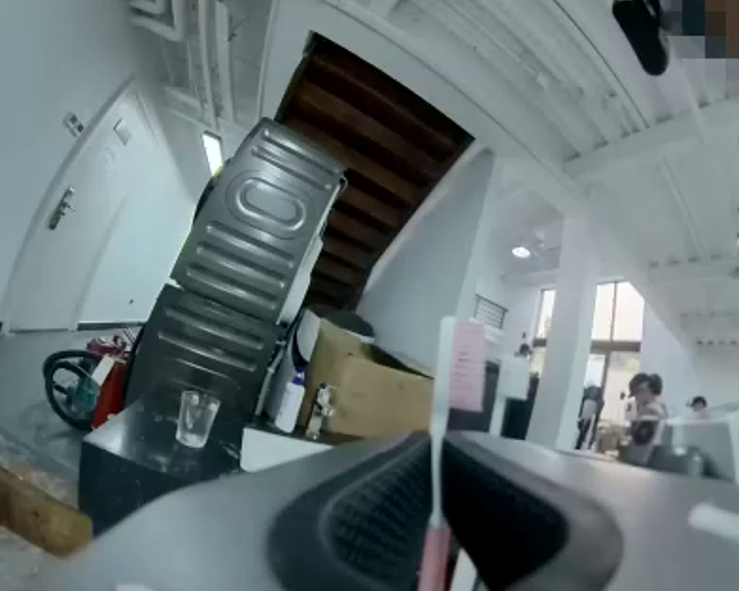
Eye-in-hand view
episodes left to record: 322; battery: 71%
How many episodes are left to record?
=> There are 322 episodes left to record.
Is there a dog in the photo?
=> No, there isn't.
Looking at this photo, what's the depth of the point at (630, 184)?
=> 1.54 m.
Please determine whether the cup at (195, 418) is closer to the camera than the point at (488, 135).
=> Yep.
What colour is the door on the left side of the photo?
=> White
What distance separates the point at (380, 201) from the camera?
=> 2.32 m.
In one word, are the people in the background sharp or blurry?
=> Blurry
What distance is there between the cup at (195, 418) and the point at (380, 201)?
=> 2.10 m.
